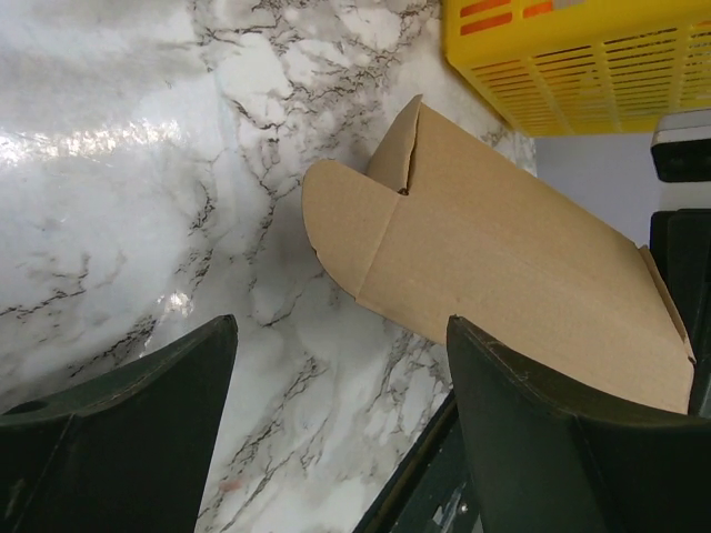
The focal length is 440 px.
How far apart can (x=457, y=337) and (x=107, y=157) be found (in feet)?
0.416

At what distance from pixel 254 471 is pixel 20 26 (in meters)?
0.181

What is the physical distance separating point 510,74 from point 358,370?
28.0 cm

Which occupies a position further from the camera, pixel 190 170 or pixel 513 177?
pixel 513 177

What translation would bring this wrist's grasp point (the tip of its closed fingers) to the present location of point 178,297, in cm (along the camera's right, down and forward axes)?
(-6.1, -0.9, 1.3)

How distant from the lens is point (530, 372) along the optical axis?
93 millimetres

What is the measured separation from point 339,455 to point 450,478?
0.610ft

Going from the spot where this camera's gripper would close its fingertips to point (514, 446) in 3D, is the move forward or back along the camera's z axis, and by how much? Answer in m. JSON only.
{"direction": "back", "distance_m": 0.063}

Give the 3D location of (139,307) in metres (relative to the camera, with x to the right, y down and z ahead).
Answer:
(-0.076, 0.012, 0.150)

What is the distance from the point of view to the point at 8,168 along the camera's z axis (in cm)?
11.9

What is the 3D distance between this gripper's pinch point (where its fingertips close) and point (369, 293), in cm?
2.5

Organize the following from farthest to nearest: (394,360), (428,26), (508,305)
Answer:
1. (428,26)
2. (394,360)
3. (508,305)

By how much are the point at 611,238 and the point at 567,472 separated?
23.0 cm

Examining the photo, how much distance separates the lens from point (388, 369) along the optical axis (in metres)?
0.294

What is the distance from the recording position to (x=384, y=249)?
0.173 meters

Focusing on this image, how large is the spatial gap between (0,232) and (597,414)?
0.485 ft

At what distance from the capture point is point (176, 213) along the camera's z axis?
0.161 meters

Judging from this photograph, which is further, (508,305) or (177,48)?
(508,305)

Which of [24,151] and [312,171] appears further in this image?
[312,171]

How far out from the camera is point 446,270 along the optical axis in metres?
0.180

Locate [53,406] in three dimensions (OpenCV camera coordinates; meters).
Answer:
(-0.052, 0.023, 0.074)

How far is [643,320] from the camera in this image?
216mm

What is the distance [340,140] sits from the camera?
0.247 metres

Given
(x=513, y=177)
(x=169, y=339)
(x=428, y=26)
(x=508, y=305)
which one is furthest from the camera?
(x=428, y=26)

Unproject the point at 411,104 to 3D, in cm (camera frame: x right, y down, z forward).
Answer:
(2.8, -8.7, 22.5)

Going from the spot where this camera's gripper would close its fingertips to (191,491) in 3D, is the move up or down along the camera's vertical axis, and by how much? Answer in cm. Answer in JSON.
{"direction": "down", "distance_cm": 3.8}

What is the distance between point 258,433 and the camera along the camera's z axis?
0.644 feet
